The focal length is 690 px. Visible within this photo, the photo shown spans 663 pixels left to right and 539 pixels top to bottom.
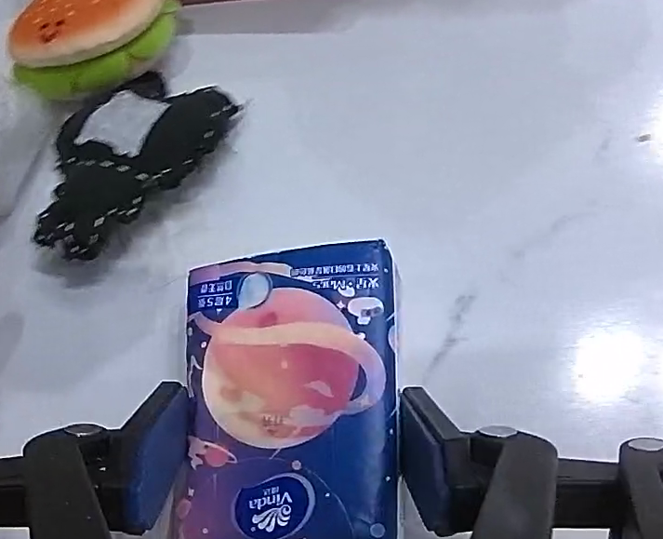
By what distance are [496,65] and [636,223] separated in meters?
0.07

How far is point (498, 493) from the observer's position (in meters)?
0.08

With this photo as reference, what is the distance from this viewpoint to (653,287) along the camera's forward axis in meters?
0.17

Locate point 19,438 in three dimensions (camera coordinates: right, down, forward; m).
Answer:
(-0.091, 0.051, 0.185)

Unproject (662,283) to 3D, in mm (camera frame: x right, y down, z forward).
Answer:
(91, 5, 175)

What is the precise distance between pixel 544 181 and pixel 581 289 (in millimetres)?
34

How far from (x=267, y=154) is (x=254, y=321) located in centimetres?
7.9

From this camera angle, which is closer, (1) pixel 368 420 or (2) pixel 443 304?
(1) pixel 368 420

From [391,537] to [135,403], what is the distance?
90mm

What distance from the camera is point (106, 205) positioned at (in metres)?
0.19

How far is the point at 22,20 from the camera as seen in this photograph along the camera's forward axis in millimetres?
212

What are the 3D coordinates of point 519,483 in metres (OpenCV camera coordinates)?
(0.024, 0.027, 0.084)

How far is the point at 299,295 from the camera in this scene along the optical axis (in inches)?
5.76

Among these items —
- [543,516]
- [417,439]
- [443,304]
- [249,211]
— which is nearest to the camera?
[543,516]

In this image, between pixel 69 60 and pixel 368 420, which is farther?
pixel 69 60

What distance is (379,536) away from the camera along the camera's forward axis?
0.12 meters

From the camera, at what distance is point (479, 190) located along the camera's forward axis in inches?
7.67

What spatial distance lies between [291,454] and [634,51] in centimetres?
16.9

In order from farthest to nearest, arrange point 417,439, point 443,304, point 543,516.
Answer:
1. point 443,304
2. point 417,439
3. point 543,516

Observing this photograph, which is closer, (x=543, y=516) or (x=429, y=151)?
(x=543, y=516)

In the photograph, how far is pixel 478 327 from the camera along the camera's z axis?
179 mm

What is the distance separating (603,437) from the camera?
0.531 ft

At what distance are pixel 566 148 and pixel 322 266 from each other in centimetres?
9.3
